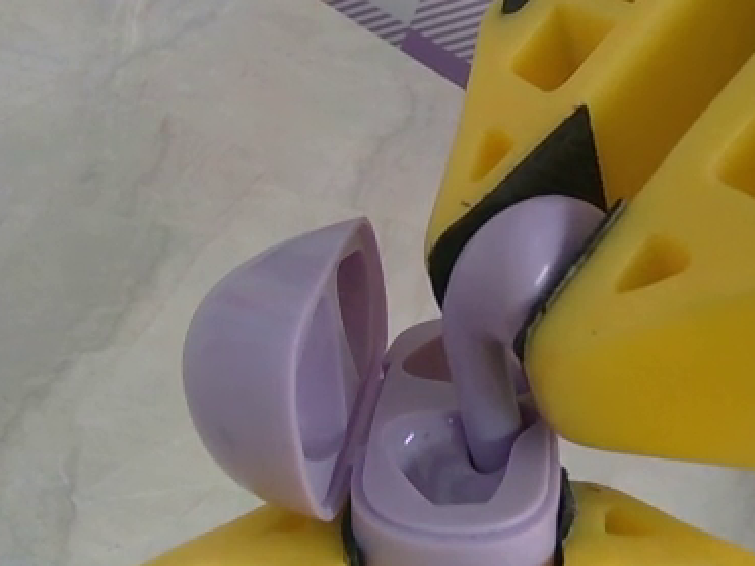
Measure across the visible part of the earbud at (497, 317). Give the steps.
Actual span ≈ 2.2 cm
Endpoints: (461, 410), (546, 197)
Apparent span = √((546 − 461)² + (410 − 197)²) = 229 px
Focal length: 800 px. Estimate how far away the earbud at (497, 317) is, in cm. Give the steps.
Distance from the camera = focal length × actual span ÷ apparent span = 800 × 2.2 ÷ 229 = 7.7 cm
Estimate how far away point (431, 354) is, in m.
0.090
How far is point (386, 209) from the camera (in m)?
0.516
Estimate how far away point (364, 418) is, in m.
0.078
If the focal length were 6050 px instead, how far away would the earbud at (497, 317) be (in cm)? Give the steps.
Distance from the camera = focal length × actual span ÷ apparent span = 6050 × 2.2 ÷ 229 = 58.1 cm
